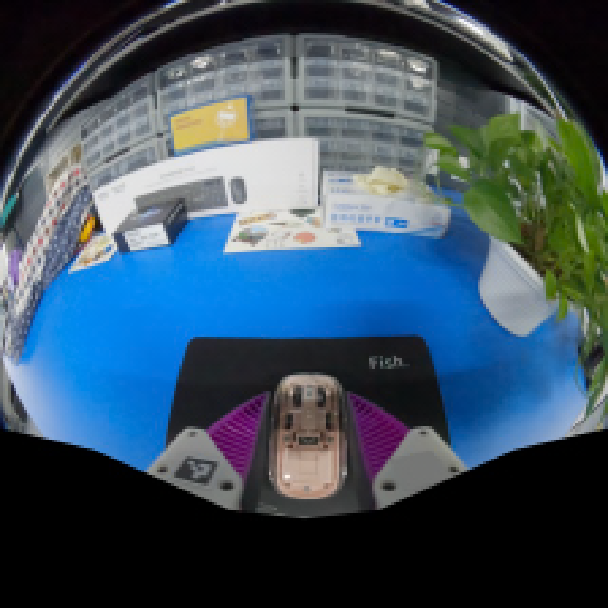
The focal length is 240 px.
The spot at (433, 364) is 0.000 metres above the tabletop.
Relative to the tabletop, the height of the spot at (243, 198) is 0.033 metres.
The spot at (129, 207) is 0.064 metres above the tabletop.
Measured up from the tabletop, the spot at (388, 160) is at 0.095 metres.
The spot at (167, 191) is 0.077 metres above the tabletop.
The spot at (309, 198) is 0.025 metres above the tabletop.
